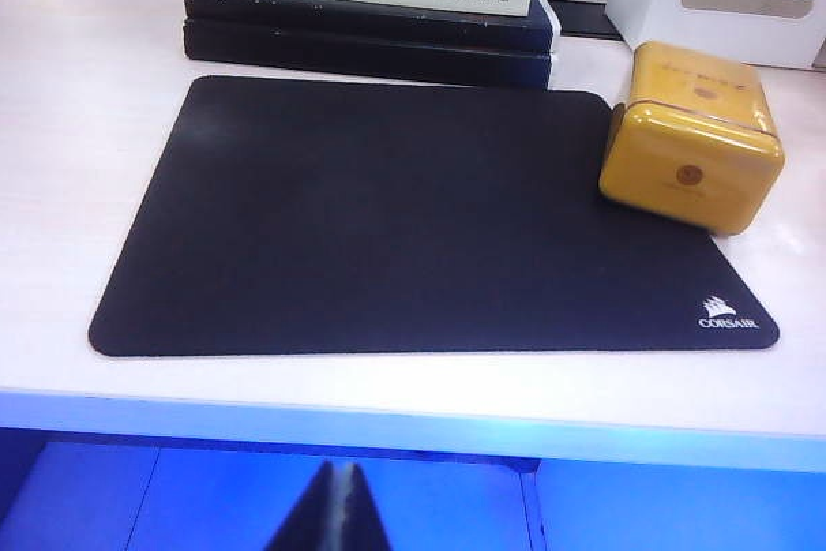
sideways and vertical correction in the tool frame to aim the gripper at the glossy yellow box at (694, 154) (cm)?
right 16.4 centimeters, then down 5.0 centimeters

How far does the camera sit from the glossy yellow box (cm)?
33.5 centimeters

